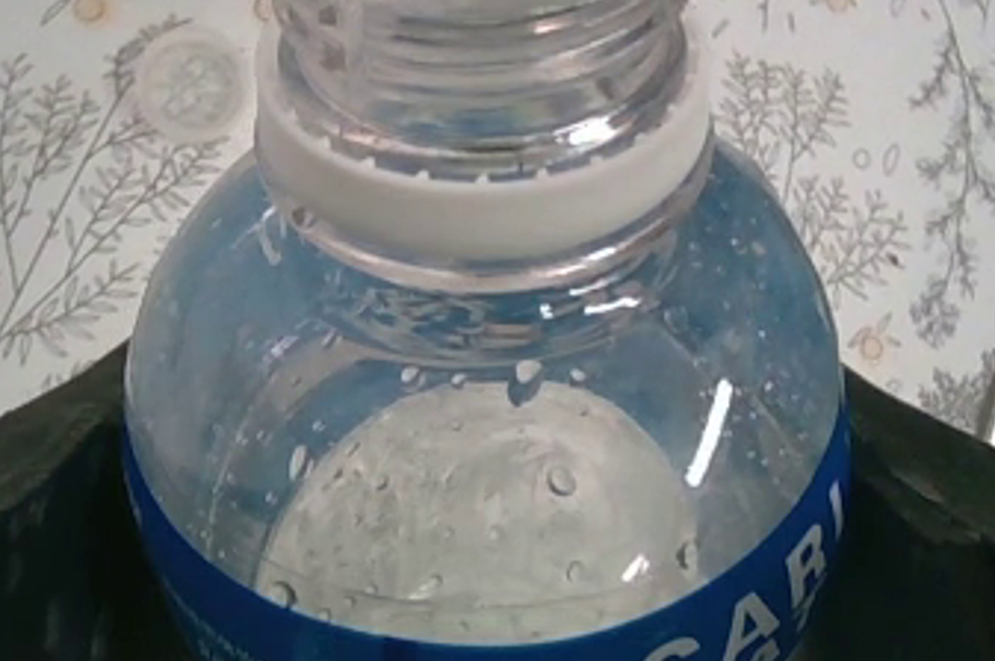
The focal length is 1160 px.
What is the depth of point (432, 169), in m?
0.077
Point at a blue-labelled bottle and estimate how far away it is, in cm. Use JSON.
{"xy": [485, 467], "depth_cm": 8.3}
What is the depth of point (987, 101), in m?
0.402
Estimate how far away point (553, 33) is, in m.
0.071
